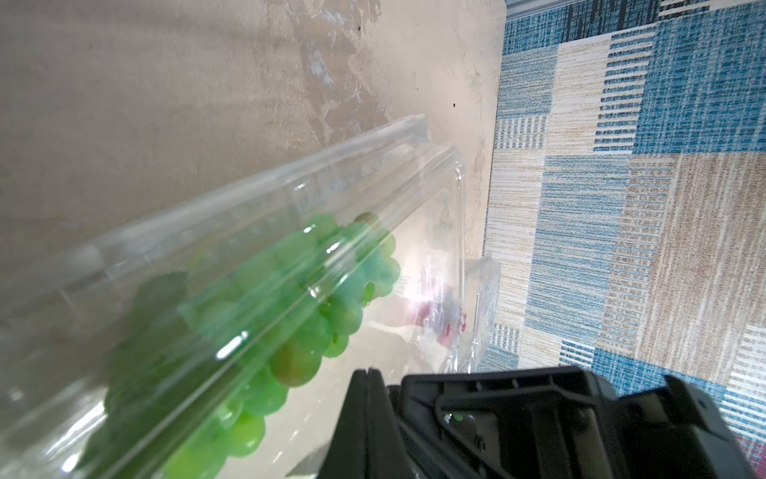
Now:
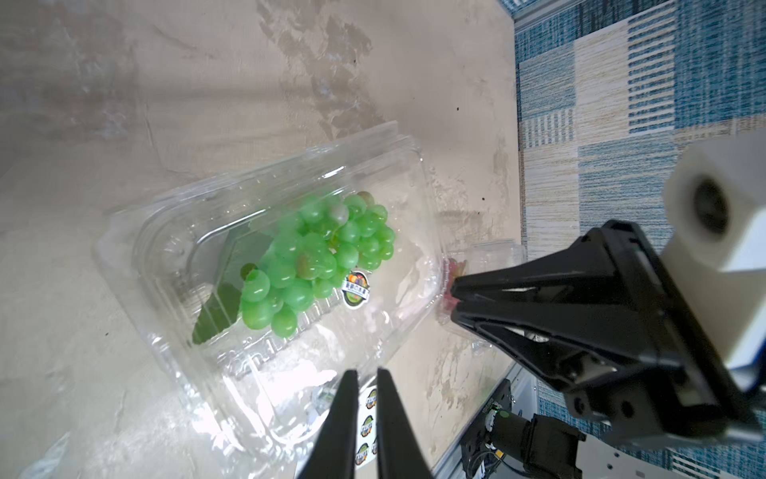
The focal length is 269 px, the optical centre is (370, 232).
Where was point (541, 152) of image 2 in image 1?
[510, 155]
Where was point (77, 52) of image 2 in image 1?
out of view
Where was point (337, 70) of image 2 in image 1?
[337, 39]
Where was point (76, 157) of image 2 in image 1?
out of view
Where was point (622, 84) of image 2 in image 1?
[595, 100]
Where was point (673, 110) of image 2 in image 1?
[634, 136]
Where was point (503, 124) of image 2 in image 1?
[486, 124]
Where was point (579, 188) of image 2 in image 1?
[540, 196]
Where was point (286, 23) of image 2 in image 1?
out of view
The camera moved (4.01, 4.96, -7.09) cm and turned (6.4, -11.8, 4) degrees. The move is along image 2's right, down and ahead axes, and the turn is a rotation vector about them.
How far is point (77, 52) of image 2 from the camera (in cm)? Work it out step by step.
In image 1: out of view, so can't triangulate
Depth ≈ 14.1 cm
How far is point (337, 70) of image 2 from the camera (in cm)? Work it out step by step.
In image 1: (337, 39)
Lens distortion: small, but non-square pixels can throw off triangulation
Depth ≈ 25.9 cm
